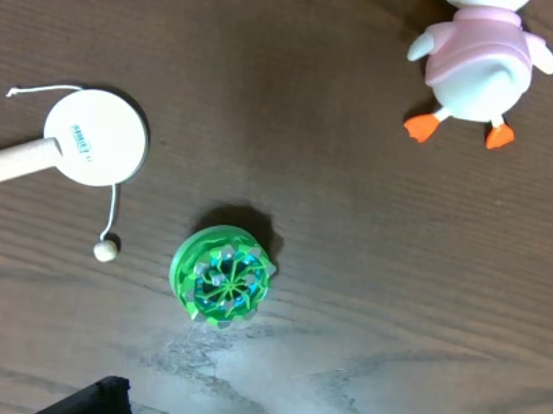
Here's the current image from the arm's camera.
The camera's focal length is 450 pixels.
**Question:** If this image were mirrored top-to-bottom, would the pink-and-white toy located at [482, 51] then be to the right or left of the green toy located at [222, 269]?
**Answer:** Right

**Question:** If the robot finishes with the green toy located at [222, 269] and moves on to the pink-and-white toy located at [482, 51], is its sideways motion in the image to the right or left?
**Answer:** Right

